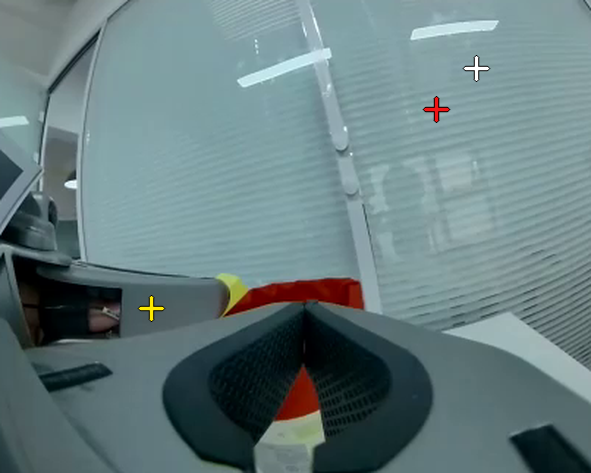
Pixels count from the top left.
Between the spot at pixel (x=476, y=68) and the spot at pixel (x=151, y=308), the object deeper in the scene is the spot at pixel (x=476, y=68).
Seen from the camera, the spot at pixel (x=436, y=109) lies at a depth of 14.5 inches.
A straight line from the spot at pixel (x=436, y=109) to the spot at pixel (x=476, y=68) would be 6.5 inches long.
